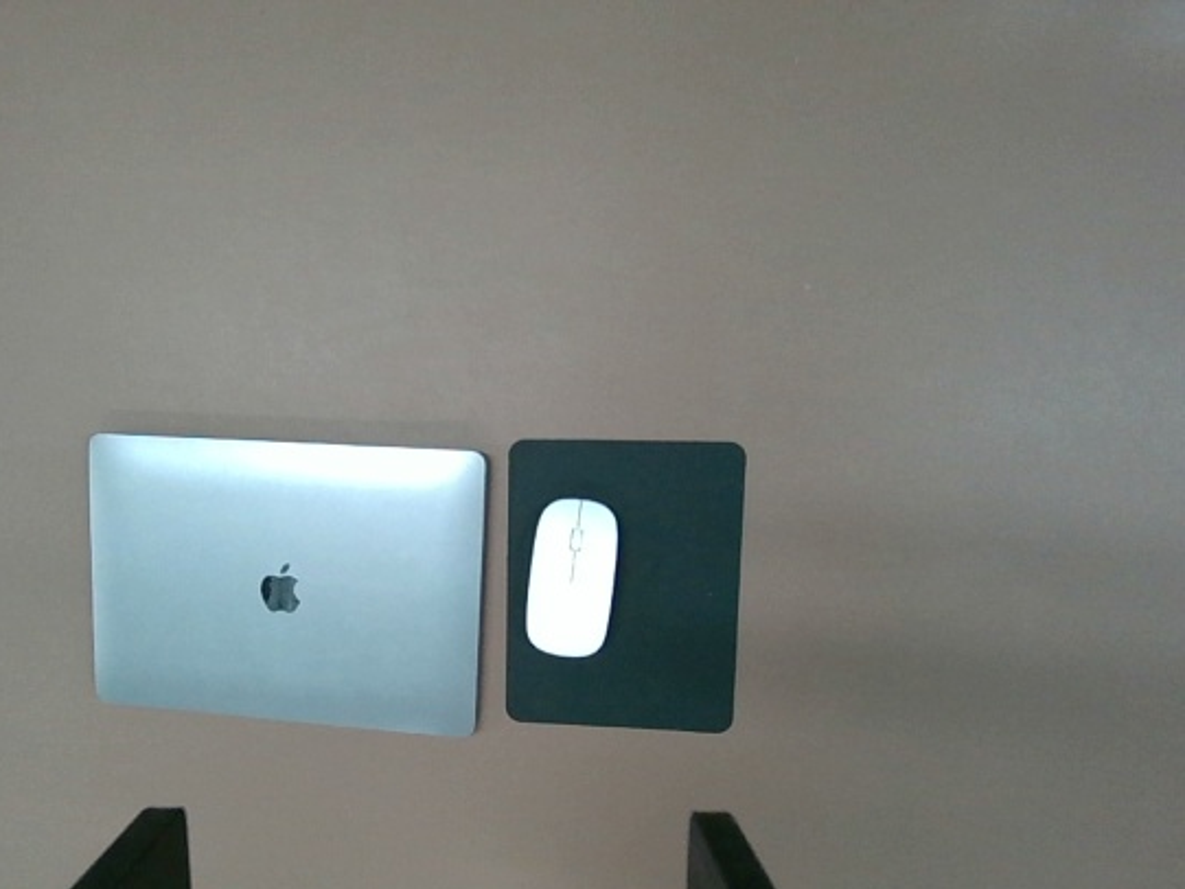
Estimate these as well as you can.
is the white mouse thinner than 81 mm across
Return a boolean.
True
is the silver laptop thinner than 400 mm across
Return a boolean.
True
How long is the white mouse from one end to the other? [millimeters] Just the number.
113
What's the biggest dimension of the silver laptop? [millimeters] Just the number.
305
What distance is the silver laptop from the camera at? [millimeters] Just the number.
635
